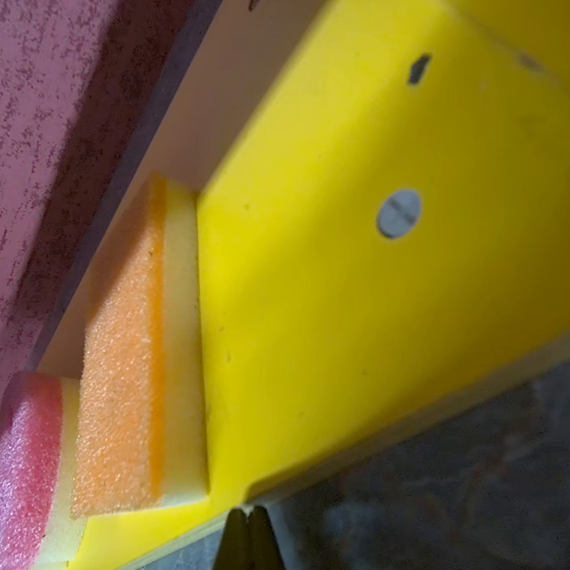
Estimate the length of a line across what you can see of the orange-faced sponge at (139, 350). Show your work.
True span ≈ 11.1 cm
Edge pixels: (139, 192), (139, 509)
Apparent span = 509 - 192 = 317 px
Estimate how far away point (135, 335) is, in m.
0.129
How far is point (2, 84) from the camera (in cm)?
29.1
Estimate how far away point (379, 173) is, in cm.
8.5
